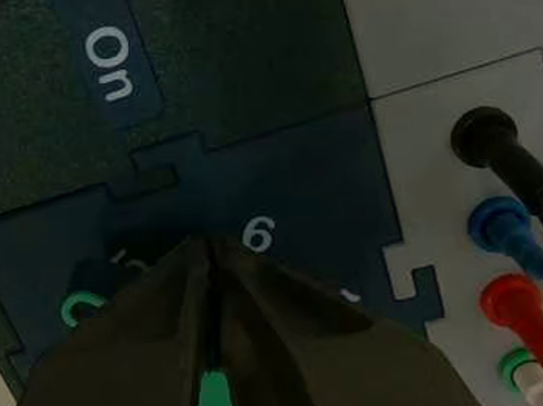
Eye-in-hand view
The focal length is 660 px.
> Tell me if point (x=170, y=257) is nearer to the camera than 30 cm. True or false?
True.
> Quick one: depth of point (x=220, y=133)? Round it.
Roughly 15 cm.
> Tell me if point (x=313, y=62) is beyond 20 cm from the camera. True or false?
False.
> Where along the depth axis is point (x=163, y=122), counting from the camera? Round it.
Roughly 14 cm.
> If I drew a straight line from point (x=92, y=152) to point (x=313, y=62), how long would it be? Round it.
Roughly 5 cm.
